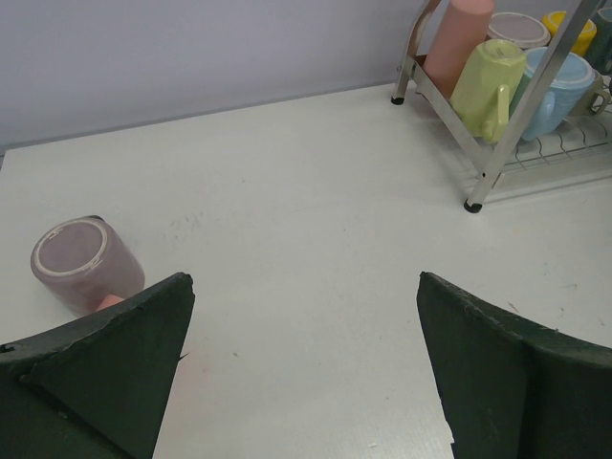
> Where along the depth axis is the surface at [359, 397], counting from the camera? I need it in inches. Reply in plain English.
The distance from the camera to the surface at [359, 397] is 14.7 inches.
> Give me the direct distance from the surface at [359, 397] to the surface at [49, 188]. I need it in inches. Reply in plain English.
The segment joining the surface at [359, 397] and the surface at [49, 188] has a length of 20.2 inches.
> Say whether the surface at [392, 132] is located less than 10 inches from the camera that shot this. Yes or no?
No.
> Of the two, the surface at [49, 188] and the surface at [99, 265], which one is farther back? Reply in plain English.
In terms of distance to the camera, between the surface at [49, 188] and the surface at [99, 265] the larger belongs to the surface at [49, 188].
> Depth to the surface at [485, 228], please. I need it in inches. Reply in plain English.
From where the picture was taken, the surface at [485, 228] is about 19.8 inches away.
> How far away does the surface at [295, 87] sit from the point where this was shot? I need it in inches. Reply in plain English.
From the viewpoint of this photo, the surface at [295, 87] is 27.4 inches away.
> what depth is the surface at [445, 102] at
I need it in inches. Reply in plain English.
The surface at [445, 102] sits 21.9 inches from the camera.
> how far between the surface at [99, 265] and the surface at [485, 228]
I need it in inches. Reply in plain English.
Taking depth into account, the surface at [99, 265] and the surface at [485, 228] are 18.3 inches apart.
